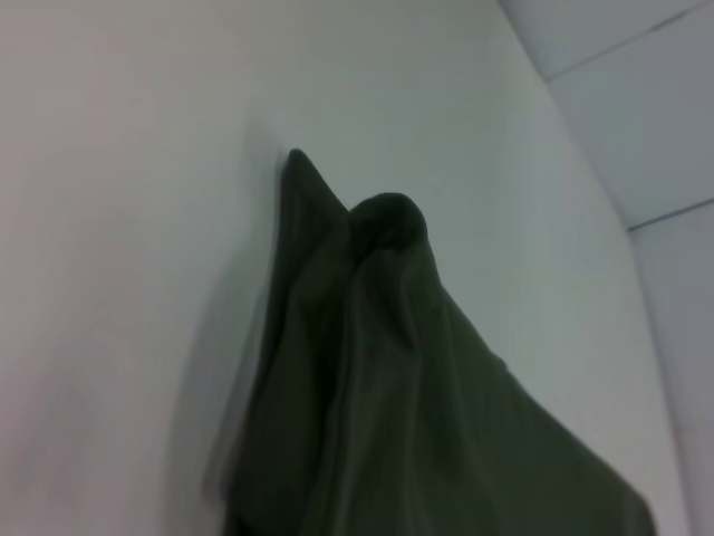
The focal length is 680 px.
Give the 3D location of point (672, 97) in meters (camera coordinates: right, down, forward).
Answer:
(0.474, -0.256, 1.007)

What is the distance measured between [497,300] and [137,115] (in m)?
0.333

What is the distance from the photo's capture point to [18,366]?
0.185m

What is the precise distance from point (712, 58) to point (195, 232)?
93.7 cm

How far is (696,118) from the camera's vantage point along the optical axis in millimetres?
1033

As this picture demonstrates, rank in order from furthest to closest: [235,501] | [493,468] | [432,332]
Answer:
[493,468] → [432,332] → [235,501]

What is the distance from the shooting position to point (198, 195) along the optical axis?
0.889ft

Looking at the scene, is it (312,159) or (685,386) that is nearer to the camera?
(312,159)

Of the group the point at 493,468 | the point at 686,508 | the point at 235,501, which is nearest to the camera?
the point at 235,501

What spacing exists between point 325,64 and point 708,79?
0.791 meters

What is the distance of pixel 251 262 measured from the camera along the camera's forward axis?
0.933 ft

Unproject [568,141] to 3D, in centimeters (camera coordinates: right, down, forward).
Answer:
(32.0, -19.1, 100.0)

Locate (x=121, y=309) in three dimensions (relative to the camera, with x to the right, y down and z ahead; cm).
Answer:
(-7.3, 1.2, 22.0)

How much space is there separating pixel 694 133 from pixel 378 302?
952 mm

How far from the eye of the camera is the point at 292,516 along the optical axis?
0.774 feet

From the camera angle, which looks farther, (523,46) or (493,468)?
(523,46)

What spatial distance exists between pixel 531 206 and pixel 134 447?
569 millimetres

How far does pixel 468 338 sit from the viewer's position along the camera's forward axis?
441 millimetres

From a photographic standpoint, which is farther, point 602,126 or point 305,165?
point 602,126

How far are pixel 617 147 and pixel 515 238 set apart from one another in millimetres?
568

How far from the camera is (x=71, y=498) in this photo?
18.6cm

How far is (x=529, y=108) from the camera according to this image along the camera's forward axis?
0.850 metres

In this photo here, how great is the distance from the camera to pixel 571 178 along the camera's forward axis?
36.62 inches
